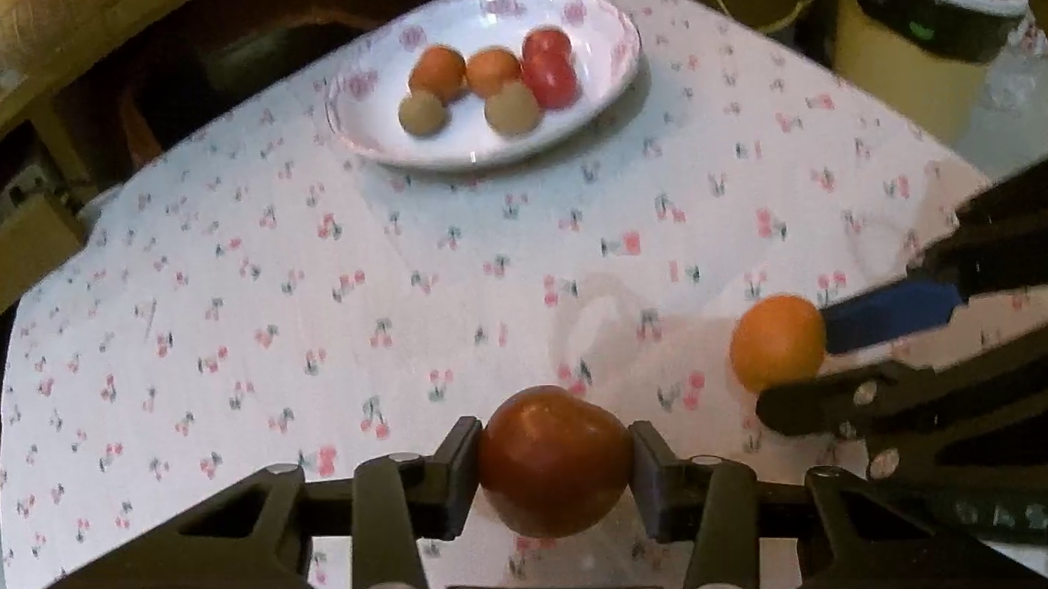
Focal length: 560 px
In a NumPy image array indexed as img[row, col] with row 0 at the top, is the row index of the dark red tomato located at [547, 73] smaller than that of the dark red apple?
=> Yes.
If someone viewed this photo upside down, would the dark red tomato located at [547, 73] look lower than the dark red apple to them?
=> Yes.
